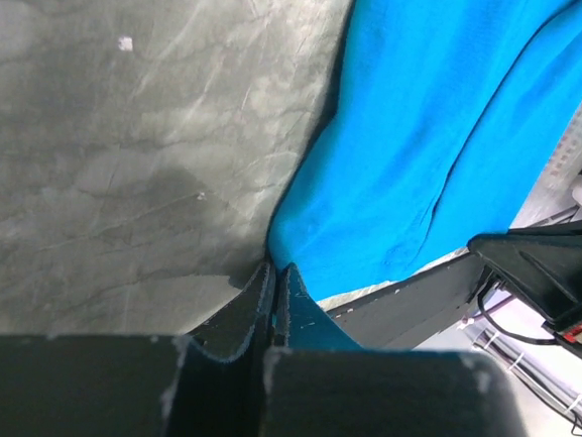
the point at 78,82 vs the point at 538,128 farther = the point at 538,128
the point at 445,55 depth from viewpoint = 14.0 centimeters
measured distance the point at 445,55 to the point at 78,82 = 12.1 centimeters
